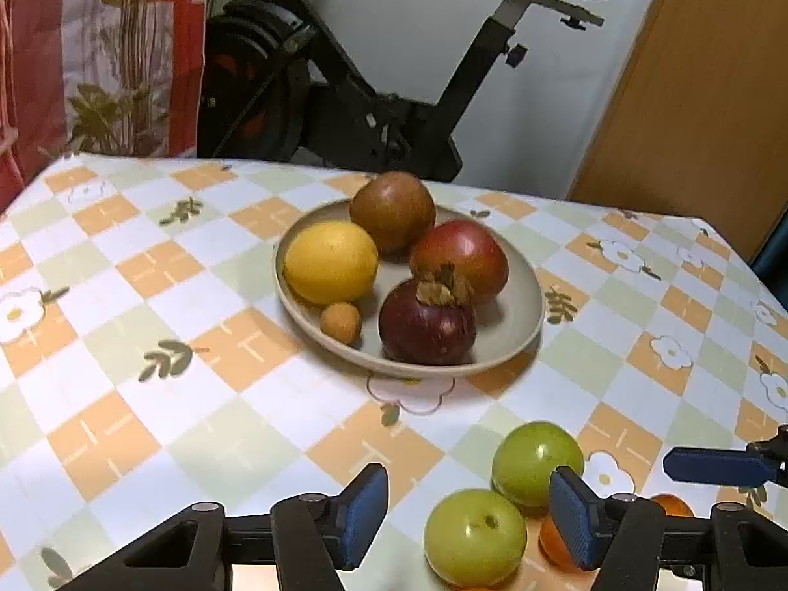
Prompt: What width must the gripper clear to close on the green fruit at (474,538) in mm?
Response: I'd say 45 mm.

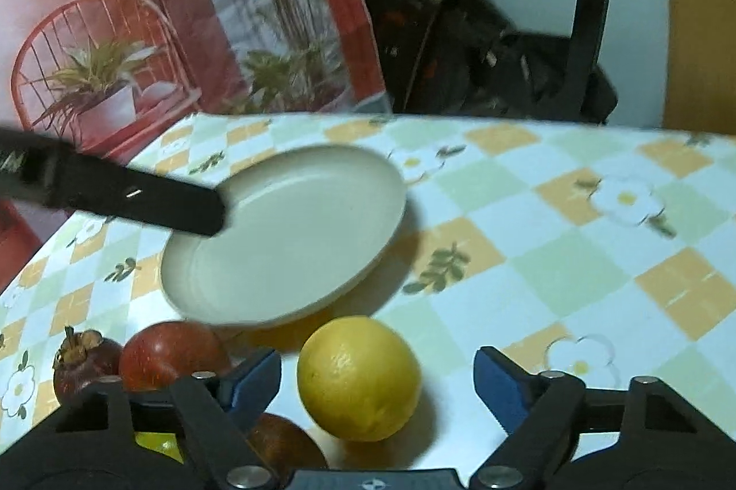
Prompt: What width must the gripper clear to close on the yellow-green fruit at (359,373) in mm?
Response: I'd say 54 mm.

